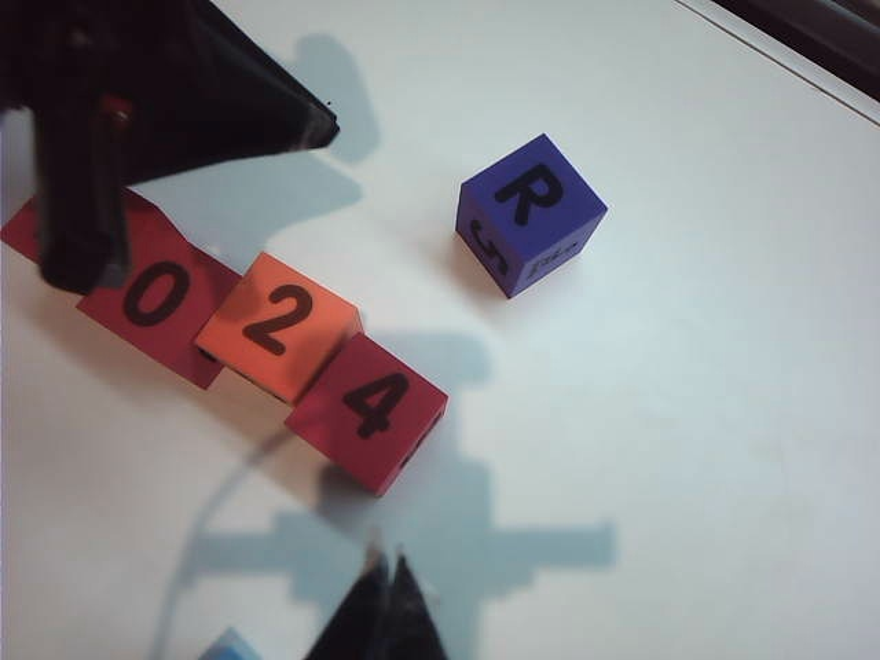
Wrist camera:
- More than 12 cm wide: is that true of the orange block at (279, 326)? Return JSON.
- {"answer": false}
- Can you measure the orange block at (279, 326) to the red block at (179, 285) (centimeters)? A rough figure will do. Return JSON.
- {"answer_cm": 5}
